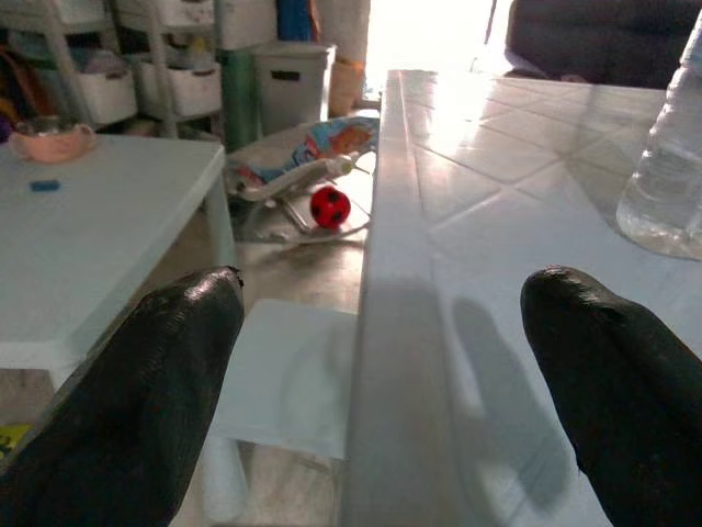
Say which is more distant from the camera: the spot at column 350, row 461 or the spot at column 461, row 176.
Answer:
I'd go with the spot at column 461, row 176.
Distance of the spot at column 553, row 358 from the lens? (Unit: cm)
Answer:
Around 8.8cm.
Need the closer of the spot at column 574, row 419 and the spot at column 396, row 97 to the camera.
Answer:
The spot at column 574, row 419, it seems.
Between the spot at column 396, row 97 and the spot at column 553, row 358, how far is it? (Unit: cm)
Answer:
approx 46.9cm
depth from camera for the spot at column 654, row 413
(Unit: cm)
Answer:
Estimated at 6.2cm.
